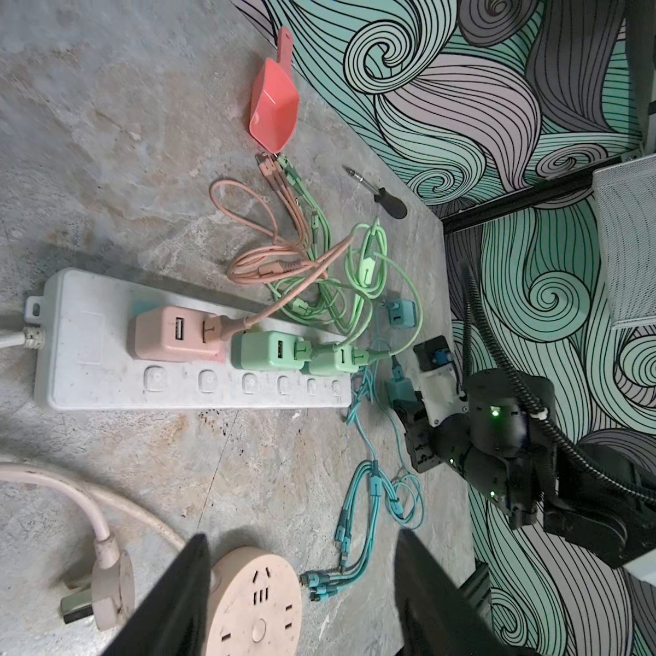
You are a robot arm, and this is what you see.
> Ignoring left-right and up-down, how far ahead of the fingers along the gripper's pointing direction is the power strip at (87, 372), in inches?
about 4.9 inches
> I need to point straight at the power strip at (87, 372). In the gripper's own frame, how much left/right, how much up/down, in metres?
left by 0.124 metres, then down by 0.026 metres
